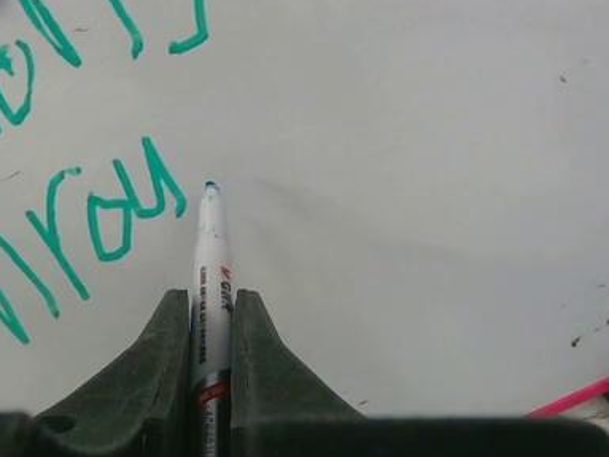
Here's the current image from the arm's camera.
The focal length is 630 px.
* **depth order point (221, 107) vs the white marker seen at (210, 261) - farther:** Point (221, 107)
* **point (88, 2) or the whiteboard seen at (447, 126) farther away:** The whiteboard seen at (447, 126)
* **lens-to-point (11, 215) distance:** 20.4 centimeters
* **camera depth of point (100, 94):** 19.3 centimeters
